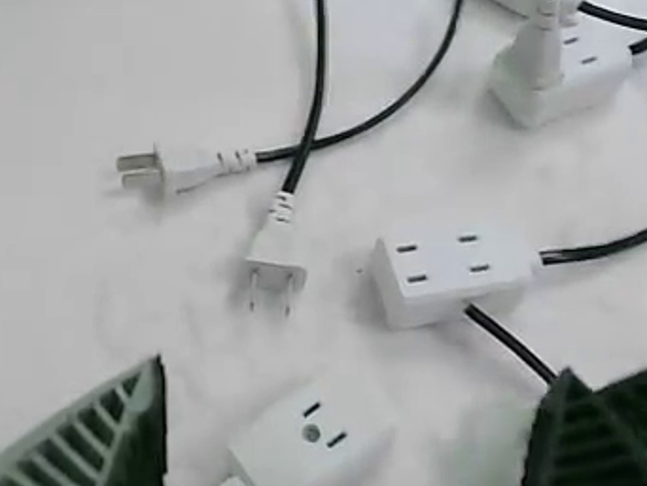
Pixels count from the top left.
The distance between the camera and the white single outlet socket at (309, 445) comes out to 27 cm.
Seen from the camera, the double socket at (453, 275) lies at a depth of 29 cm.
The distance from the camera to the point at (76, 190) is 33 cm.
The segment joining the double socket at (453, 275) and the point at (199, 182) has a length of 10 cm.
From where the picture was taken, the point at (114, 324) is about 30 cm away.
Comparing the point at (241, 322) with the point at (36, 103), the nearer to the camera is the point at (241, 322).
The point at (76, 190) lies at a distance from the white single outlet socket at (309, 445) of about 14 cm.
